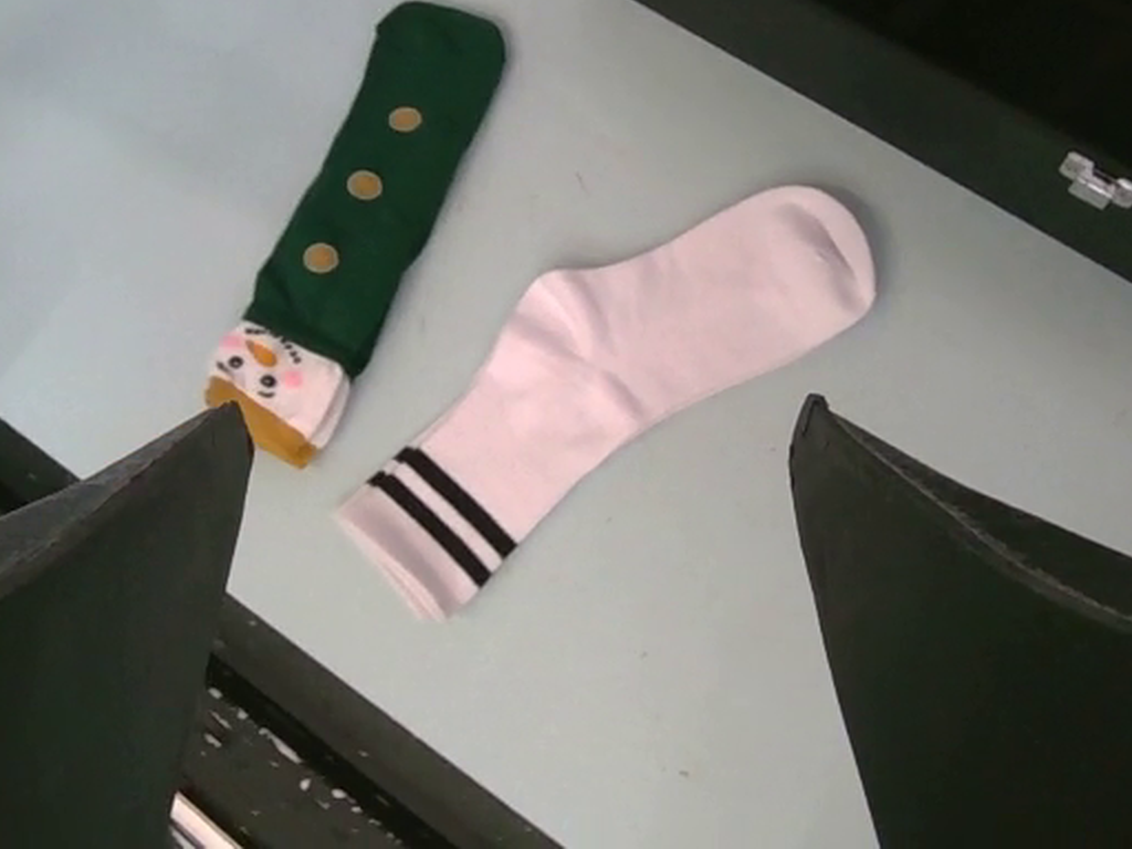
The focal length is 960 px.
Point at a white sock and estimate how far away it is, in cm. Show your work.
Pixel: (640, 334)
Endpoints: (359, 543), (833, 202)
Size in the image = √((833 − 359)² + (543 − 202)²) = 584 px
Physical size ≈ 28.5 cm
Depth = focal length × physical size / size in the image = 960 × 28.5 / 584 = 46.8 cm
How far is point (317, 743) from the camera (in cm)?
46.0
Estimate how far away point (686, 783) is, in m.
0.414
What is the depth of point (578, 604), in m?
0.447
